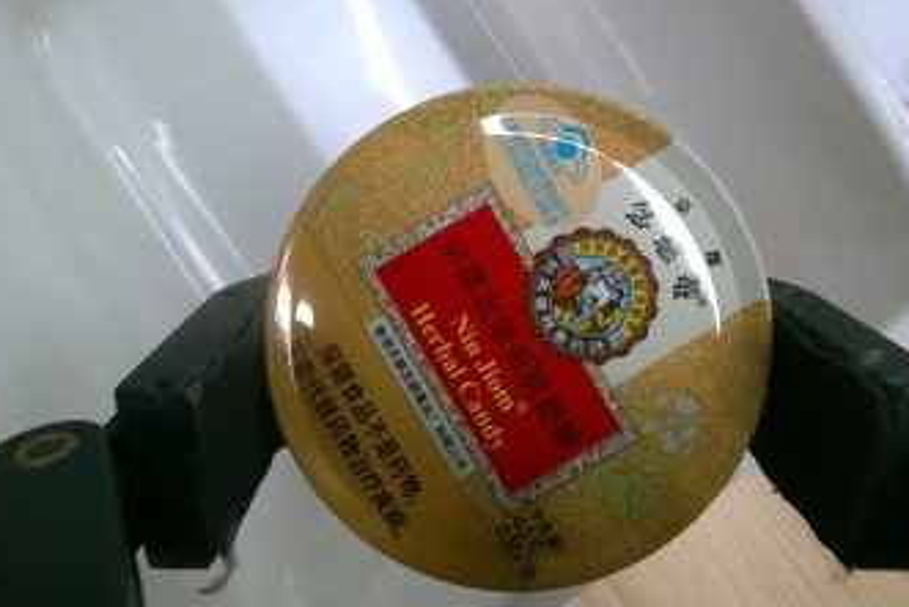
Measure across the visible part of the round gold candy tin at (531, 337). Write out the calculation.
Actual size ≈ 6.7 cm
Edge pixels: (267, 337), (767, 337)
Apparent size = 767 - 267 = 500 px
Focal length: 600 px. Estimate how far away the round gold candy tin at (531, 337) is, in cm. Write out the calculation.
Depth = focal length × actual size / apparent size = 600 × 6.7 / 500 = 8.0 cm
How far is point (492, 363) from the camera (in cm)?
7.8
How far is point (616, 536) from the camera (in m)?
0.08
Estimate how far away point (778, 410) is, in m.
0.08
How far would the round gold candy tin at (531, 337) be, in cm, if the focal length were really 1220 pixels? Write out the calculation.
Depth = focal length × actual size / apparent size = 1220 × 6.7 / 500 = 16.3 cm
